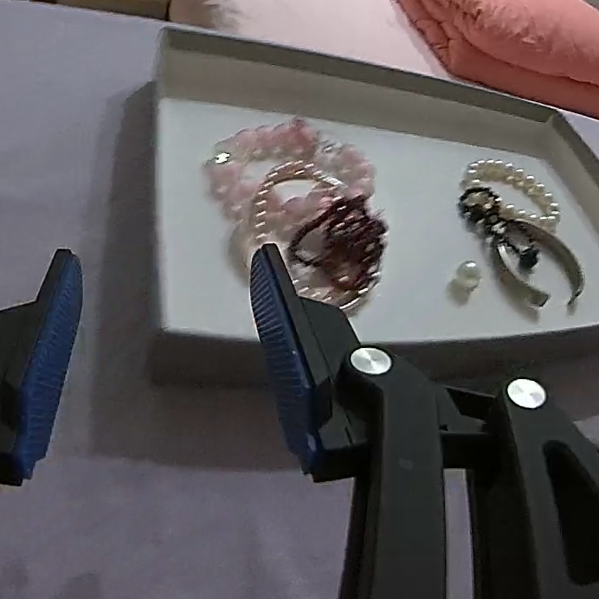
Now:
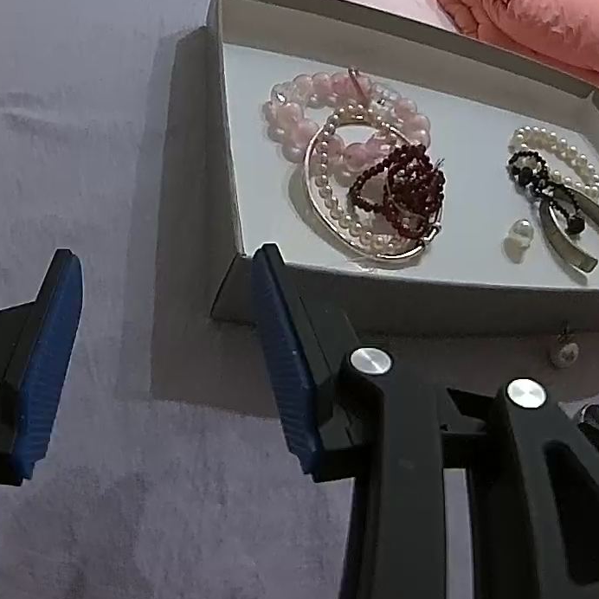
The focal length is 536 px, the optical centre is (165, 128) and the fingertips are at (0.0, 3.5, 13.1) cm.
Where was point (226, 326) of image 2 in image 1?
[165, 387]
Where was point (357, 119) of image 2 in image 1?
[297, 174]
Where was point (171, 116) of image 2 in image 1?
[115, 180]
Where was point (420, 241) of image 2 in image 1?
[358, 292]
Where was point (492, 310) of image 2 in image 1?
[433, 358]
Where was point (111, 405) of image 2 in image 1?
[55, 458]
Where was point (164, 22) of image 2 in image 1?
[110, 79]
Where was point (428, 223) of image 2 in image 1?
[368, 274]
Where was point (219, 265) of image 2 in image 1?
[154, 331]
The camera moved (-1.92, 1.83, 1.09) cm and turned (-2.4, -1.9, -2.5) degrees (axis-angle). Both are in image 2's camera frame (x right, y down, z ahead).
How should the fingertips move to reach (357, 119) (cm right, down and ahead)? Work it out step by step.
Match in image 1: (297, 174)
Lens distortion: too large to triangulate
Estimated depth ≈ 24.4 cm
Right of the camera ≈ 9.2 cm
Down from the camera ≈ -0.4 cm
Offset = (right, down, depth) - fingertips = (9.2, -0.4, 24.4) - (0.0, 3.5, 13.1) = (9.2, -3.9, 11.3) cm
Is that point where the fingertips would close? no
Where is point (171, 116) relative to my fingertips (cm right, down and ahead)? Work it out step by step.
Match in image 1: (115, 180)
Lens distortion: small
Without the rotation = (115, 180) rotated by (2.4, 1.9, 2.5) degrees = (131, 155)
Shift in x = 131 - 171 = -40 px
Pixels from centre = 131 - 165 = -34 px
Depth = (focal length × move right - pixels from centre × move ahead) / shift = (536 × (-1.92) - (-34) × 1.09) / (-40) = (-1029.12 - (-37.06)) / (-40) = -992.06 / (-40) = 24.8 cm
Right of the camera = (x - centre x) × depth / focal length = (171 - 165) × 24.8 / 536 = 0.3 cm
Down from the camera = (y - centre y) × depth / focal length = (116 - 128) × 24.8 / 536 = -0.6 cm
Offset = (right, down, depth) - fingertips = (0.3, -0.6, 24.8) - (0.0, 3.5, 13.1) = (0.3, -4.1, 11.7) cm
Is that point where the fingertips would close? no
